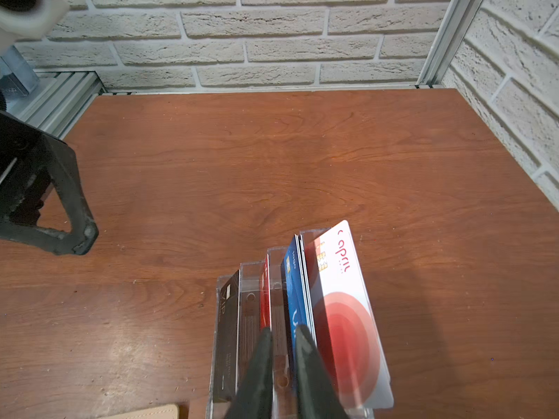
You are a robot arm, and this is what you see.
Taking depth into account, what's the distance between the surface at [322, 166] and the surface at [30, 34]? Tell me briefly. About 29.8 centimeters, straight-line.
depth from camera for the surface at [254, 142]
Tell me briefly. The camera is 38.0 centimeters from the surface at [254, 142].
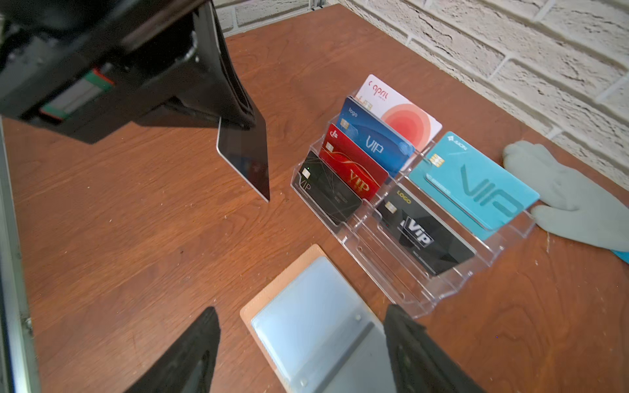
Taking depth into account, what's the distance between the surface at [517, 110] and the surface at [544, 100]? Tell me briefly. About 3.6 centimeters, straight-line.
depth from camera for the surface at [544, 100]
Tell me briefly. The camera is 37.6 centimeters from the surface at [544, 100].
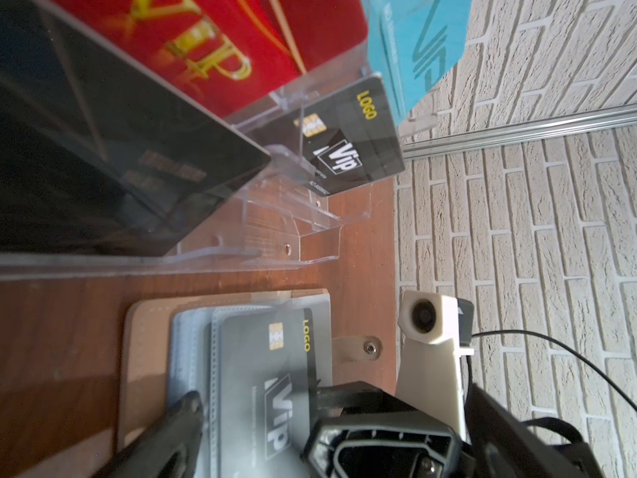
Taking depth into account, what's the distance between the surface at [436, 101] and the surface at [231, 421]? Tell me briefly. About 71.2 centimeters, straight-line.
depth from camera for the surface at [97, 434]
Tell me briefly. The camera is 7.7 centimeters from the surface at [97, 434].
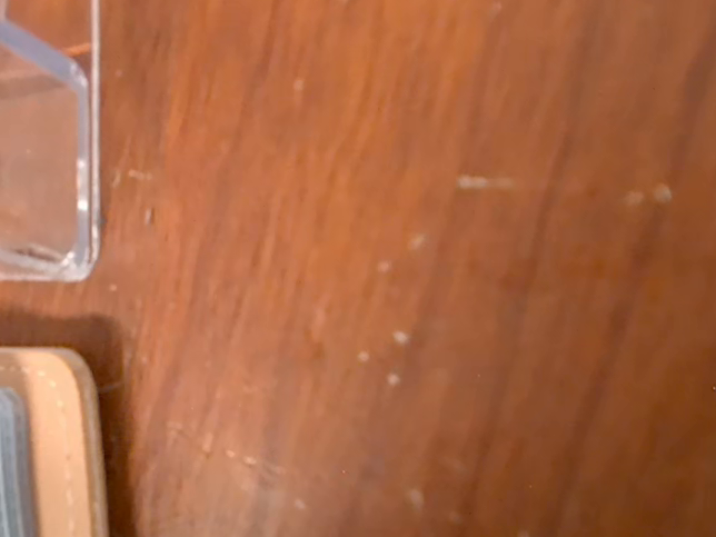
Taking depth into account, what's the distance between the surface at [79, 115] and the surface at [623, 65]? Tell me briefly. About 5.2 centimeters, straight-line.
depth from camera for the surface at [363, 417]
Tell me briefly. The camera is 8.0 centimeters from the surface at [363, 417].
